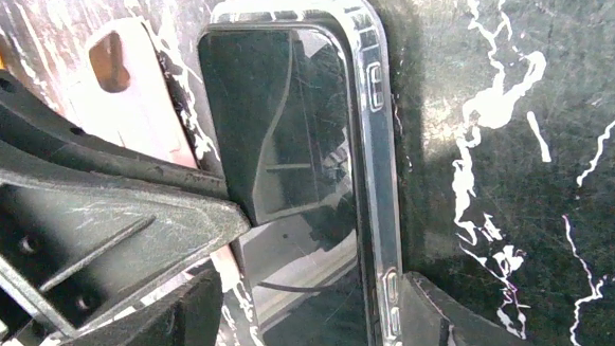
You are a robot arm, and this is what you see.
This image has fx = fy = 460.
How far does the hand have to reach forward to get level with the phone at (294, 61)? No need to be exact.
3 cm
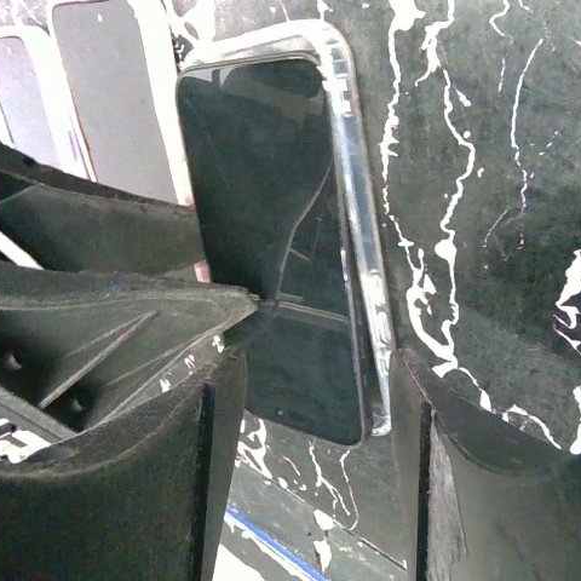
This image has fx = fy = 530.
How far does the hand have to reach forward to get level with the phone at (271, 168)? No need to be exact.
7 cm
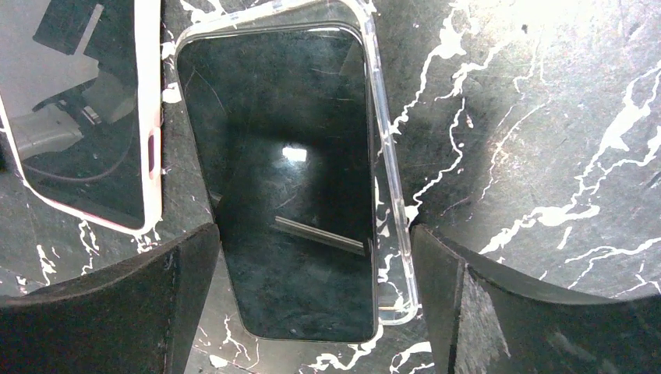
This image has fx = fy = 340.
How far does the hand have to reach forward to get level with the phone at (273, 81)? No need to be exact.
2 cm
